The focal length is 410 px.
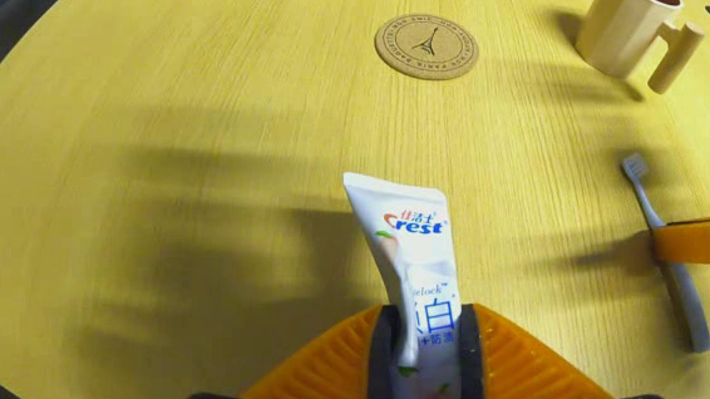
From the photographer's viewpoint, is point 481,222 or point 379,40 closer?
point 481,222

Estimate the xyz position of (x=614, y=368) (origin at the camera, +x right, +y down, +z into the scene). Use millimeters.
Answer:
(145, 124, 186)

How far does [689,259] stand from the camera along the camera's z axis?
0.568ft

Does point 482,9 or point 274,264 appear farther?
point 482,9

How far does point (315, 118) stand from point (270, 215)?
8.6 cm

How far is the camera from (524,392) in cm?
8.6

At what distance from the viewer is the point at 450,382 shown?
4.44 inches

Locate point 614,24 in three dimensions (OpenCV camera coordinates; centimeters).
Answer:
(21.9, -16.6, 26.0)

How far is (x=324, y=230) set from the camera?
23.7 cm

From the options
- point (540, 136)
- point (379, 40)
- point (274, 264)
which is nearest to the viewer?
point (274, 264)

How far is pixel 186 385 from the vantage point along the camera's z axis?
189 mm

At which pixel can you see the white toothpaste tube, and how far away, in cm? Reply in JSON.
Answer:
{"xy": [418, 303], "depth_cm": 13.1}

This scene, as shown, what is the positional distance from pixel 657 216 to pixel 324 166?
240mm

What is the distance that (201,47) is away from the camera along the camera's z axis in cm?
30.3

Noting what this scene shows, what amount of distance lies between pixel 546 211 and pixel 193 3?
376 millimetres

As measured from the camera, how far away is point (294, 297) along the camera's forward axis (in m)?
0.216

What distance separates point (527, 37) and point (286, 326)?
13.72 inches

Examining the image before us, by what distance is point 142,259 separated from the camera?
22.2 cm
